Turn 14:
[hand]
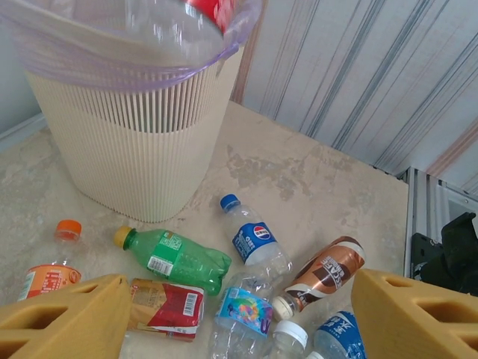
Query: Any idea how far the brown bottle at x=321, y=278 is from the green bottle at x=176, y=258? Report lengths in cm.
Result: Roughly 20.2 cm.
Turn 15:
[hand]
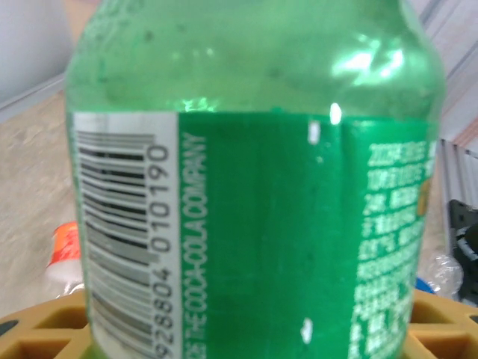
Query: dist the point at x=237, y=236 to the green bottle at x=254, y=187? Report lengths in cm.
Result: That's roughly 0.7 cm.
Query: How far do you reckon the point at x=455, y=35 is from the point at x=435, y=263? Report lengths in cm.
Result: 45.6 cm
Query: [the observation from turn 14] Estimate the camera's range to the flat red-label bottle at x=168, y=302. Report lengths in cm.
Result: Around 33.4 cm.
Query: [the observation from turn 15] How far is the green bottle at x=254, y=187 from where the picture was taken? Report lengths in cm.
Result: Looks like 4.1 cm.
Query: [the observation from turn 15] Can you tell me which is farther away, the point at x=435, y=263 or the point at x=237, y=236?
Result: The point at x=435, y=263, by depth.
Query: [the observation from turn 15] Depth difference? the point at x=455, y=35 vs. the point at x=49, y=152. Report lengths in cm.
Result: The point at x=455, y=35 sits 14.0 cm further back.
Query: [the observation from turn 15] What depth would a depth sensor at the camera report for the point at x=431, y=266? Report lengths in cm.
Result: 39.0 cm or so.
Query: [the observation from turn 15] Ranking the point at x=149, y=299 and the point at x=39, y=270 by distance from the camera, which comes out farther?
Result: The point at x=39, y=270 is further.
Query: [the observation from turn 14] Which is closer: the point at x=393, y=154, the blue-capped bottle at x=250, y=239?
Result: The closer one is the blue-capped bottle at x=250, y=239.
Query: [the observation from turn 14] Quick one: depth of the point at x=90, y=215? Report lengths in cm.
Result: Roughly 45.0 cm from the viewpoint.
